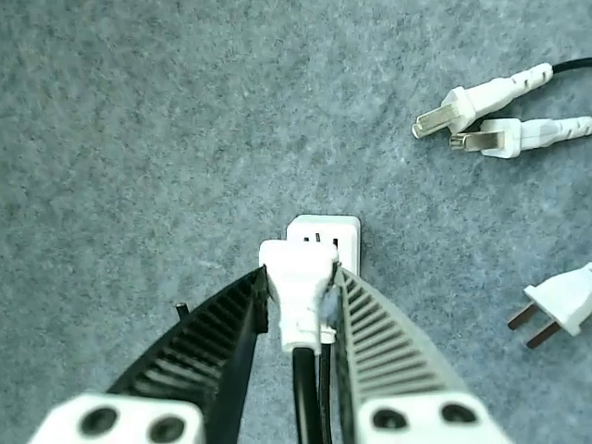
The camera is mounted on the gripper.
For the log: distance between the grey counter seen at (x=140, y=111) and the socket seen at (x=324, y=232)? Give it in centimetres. 10.3
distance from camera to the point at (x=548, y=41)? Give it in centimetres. 16.6
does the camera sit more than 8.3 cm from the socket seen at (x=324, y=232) Yes
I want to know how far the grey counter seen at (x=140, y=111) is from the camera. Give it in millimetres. 194
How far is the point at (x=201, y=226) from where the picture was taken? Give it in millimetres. 198
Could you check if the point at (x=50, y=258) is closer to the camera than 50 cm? Yes
